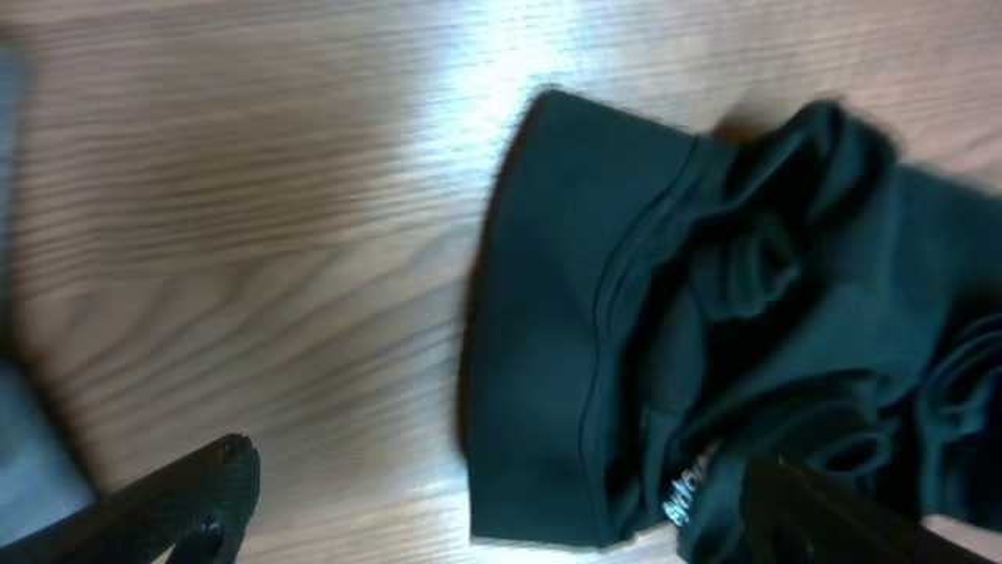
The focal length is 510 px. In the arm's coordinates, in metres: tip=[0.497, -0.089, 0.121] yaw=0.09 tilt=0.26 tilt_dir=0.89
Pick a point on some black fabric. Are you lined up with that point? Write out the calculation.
Black fabric: at (739, 296)
Where the gripper would land: (447, 282)
Gap right in the picture ~ 0.109 m
Gap up in the picture ~ 0.001 m
Picture right, in the arm's axes = (cos(yaw), sin(yaw)) = (cos(0.09), sin(0.09)) = (0.996, 0.090)
Picture up, in the arm's axes = (-sin(yaw), cos(yaw)) = (-0.090, 0.996)
Move = gap right * picture right + gap up * picture up = 0.109 * (0.996, 0.090) + 0.001 * (-0.090, 0.996) = (0.108, 0.011) m
Goal = tip + move = (0.497, -0.089) + (0.108, 0.011) = (0.605, -0.078) m
Distance to move = sqrt(0.108**2 + 0.011**2) = 0.109 m
Lined up (within 0.02 m)? 0.109 >= 0.02, so no
